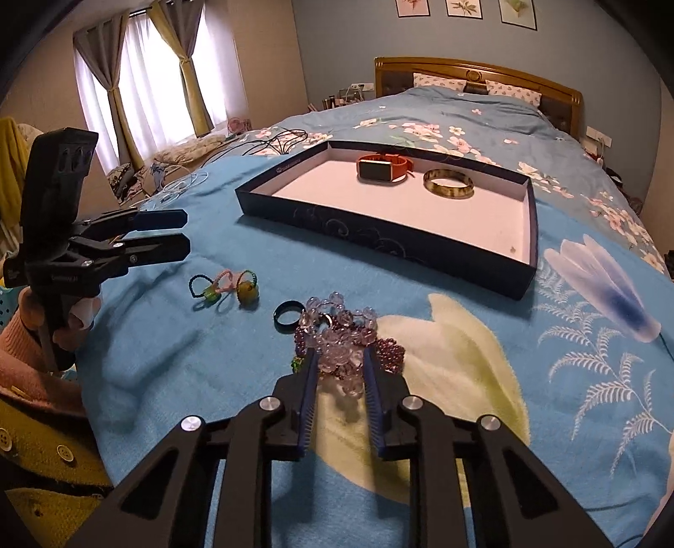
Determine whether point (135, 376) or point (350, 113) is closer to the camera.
point (135, 376)
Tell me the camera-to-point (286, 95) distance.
~213.8 cm
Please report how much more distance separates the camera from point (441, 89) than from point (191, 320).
~118.1 cm
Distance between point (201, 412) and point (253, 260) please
~13.5 cm
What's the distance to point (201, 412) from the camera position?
~12.6 cm
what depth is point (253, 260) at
~21.7 cm
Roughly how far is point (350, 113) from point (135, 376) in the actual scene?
~139.2 cm
